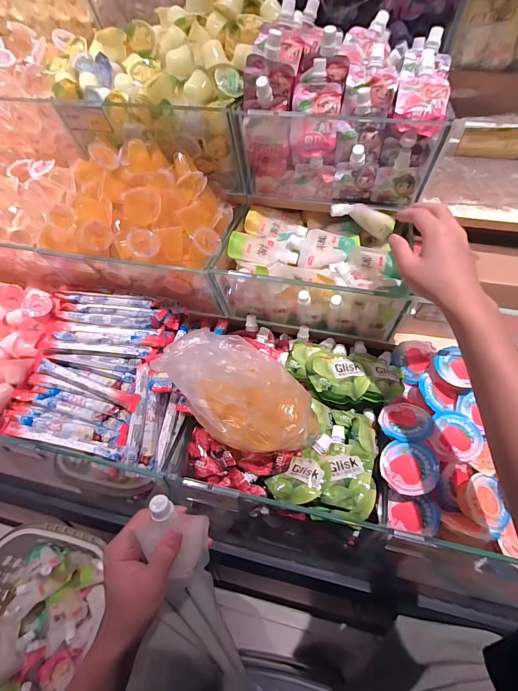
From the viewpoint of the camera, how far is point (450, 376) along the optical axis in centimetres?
52.3

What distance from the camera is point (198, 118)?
0.549 m

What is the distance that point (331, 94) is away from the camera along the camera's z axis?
1.738 ft

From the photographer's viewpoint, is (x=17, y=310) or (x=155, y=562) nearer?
(x=155, y=562)

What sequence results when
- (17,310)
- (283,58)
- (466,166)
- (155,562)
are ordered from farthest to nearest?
(17,310) → (466,166) → (283,58) → (155,562)

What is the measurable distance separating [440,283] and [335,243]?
0.784 ft

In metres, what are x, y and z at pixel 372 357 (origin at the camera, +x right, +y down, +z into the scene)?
(0.199, 0.023, 0.614)

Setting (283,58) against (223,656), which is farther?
(223,656)

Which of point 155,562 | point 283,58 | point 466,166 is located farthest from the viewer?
point 466,166

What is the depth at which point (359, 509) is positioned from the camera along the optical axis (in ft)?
1.563

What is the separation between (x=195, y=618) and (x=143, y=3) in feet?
3.602

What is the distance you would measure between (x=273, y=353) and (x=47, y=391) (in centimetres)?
39.6

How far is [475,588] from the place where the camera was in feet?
1.782

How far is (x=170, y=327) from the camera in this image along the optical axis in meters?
0.651

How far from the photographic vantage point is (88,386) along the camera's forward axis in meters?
0.572

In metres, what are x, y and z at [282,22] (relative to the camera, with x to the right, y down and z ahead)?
(0.033, -0.447, 0.508)

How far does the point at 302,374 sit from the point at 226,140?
1.300ft

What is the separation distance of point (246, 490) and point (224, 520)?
154mm

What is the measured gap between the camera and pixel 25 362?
606mm

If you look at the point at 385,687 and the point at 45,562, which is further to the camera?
the point at 45,562

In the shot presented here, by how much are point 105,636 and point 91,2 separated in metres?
0.945

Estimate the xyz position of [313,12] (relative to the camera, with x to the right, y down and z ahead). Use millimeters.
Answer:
(84, -506, 559)

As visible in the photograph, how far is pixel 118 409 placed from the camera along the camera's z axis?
57.6cm
